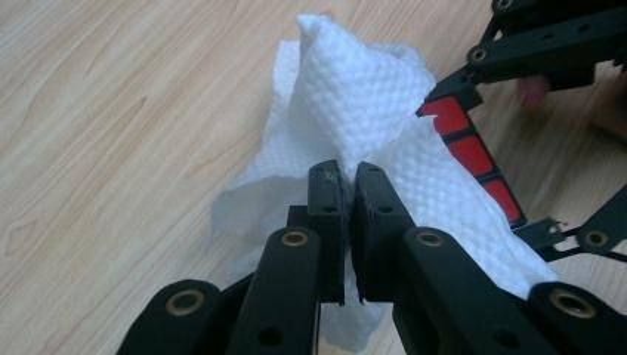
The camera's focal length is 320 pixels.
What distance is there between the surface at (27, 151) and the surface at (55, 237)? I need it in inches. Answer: Somewhere around 2.4 inches.
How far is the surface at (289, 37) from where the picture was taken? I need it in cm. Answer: I'd estimate 20.7 centimeters.
